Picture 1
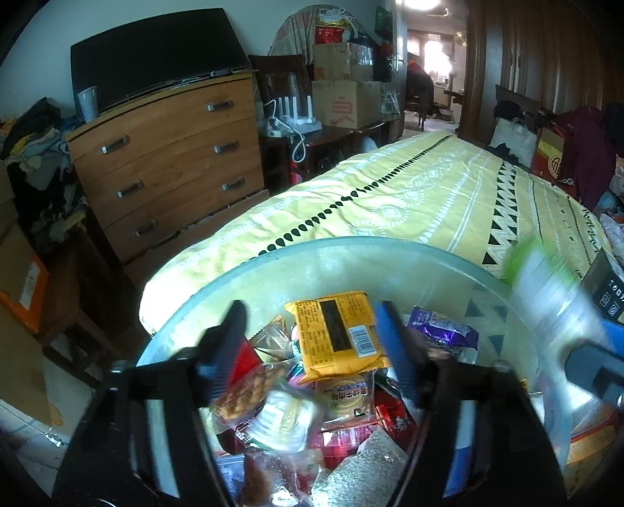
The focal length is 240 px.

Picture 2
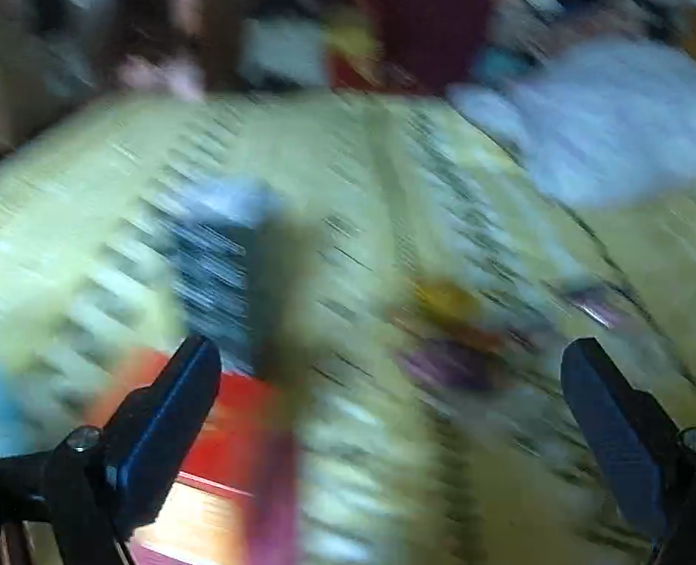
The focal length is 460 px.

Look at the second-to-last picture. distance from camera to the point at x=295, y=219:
42.3 cm
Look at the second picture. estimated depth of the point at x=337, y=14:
152.3 cm
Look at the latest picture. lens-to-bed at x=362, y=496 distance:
34.6 cm
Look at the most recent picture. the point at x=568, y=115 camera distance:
83.2 cm
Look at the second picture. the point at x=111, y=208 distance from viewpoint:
67.0 cm
